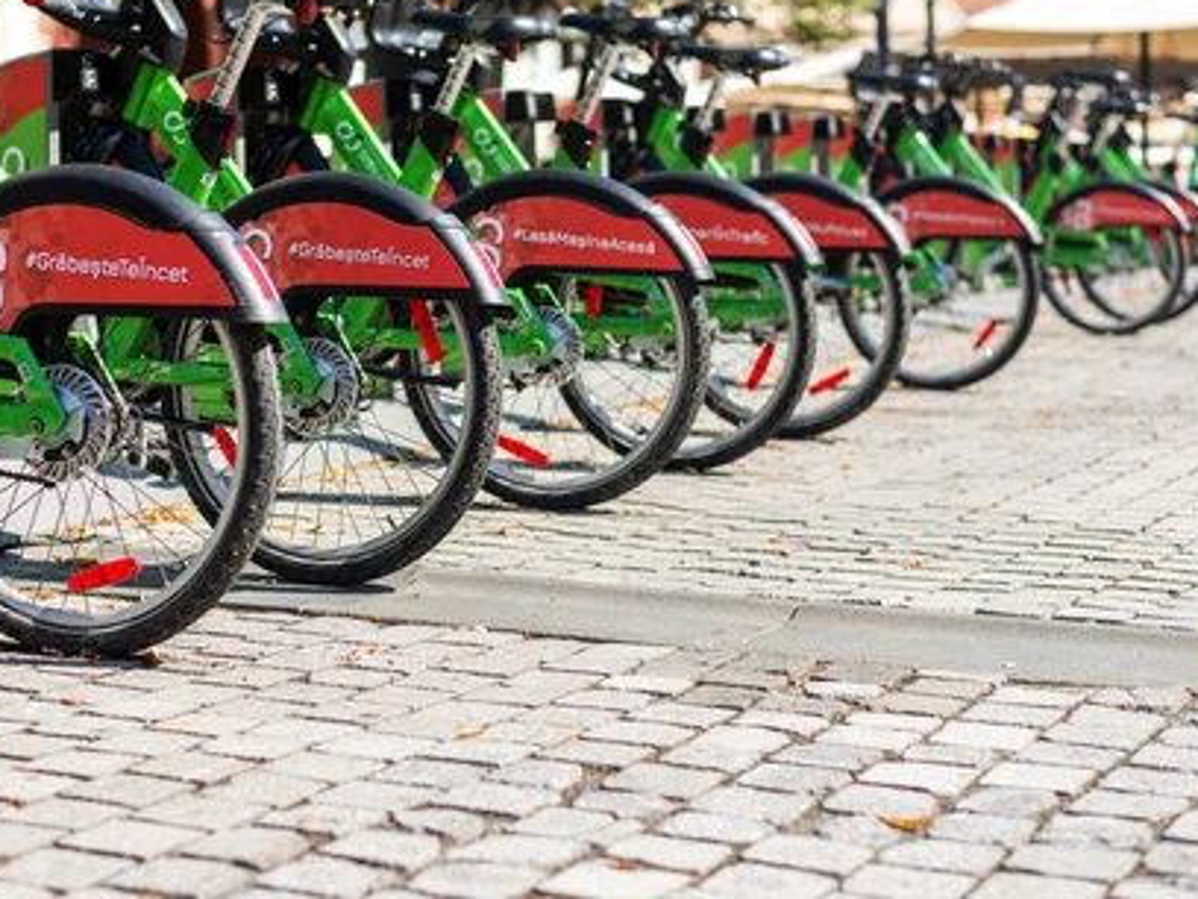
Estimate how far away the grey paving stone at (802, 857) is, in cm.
427.3
